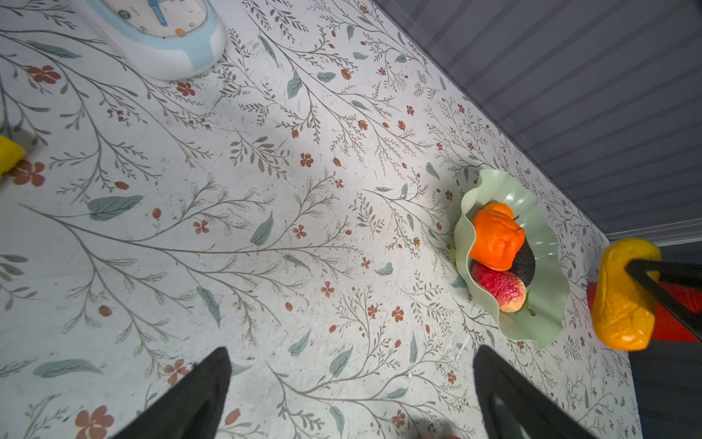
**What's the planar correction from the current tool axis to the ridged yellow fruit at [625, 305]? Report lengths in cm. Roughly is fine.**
30 cm right, then 11 cm down

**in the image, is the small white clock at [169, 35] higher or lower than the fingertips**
higher

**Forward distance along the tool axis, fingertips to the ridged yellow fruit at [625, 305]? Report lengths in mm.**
132 mm

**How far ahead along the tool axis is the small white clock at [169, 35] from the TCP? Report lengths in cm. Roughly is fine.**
20 cm

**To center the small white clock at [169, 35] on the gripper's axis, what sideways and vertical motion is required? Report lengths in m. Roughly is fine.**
0.15 m left, then 0.13 m up

